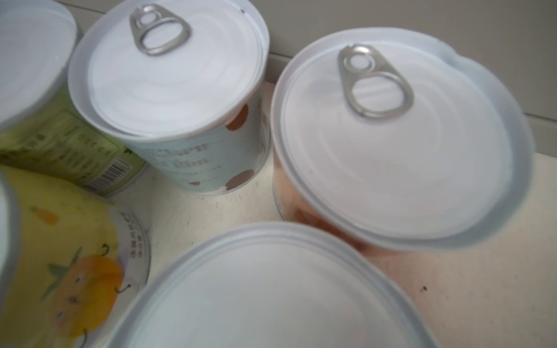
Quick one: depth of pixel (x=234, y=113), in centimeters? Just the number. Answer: 6.8
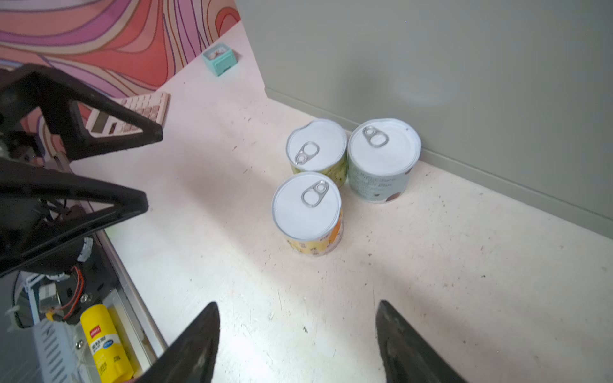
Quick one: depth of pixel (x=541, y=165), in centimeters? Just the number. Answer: 19.8
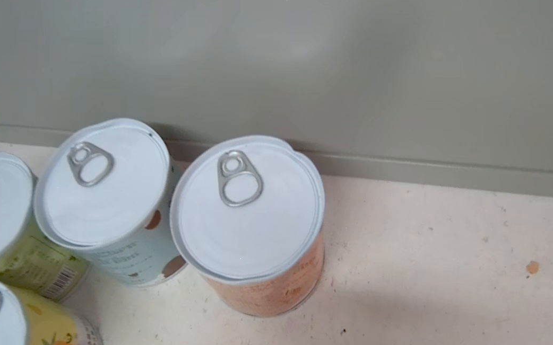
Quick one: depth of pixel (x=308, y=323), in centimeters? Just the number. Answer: 19.6
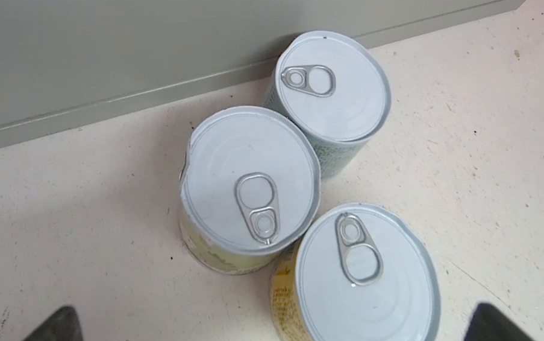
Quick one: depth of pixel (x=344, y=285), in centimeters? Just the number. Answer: 20.7
